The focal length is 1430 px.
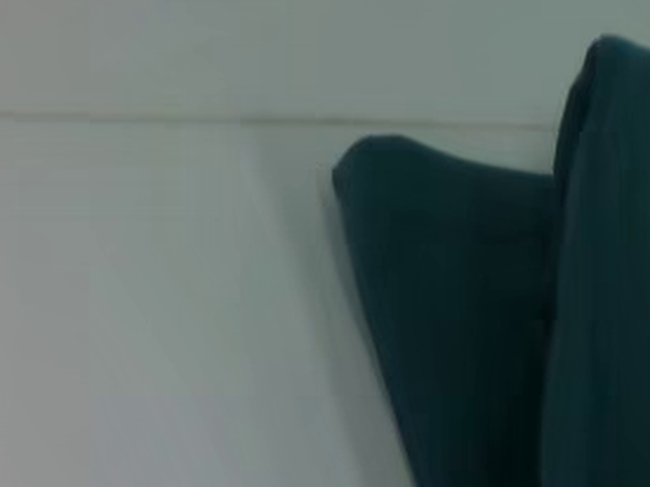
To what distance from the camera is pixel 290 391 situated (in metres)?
0.28

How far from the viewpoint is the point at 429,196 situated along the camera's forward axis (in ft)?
1.09

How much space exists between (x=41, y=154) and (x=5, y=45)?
4.0cm

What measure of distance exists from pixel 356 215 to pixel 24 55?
0.294 ft

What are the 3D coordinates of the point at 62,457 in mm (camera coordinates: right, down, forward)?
(-47, 38, 259)

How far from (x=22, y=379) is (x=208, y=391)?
35 millimetres

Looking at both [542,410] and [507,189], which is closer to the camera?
[542,410]

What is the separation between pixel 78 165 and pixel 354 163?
6.4 centimetres

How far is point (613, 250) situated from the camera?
0.972 ft

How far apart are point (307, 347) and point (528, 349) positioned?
0.160 feet

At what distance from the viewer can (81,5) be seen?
36.4 cm

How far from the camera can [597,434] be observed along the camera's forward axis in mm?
277

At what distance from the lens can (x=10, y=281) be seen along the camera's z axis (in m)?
0.29

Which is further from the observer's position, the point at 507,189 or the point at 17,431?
the point at 507,189

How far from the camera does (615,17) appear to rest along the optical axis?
431mm

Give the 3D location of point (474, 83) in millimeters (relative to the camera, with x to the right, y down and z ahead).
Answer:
(40, -43, 383)

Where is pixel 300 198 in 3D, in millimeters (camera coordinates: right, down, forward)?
(-6, -10, 328)

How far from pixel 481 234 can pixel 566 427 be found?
6.3 cm

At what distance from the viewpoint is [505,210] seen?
337mm

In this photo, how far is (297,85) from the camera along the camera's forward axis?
362mm

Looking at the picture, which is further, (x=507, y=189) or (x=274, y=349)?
(x=507, y=189)
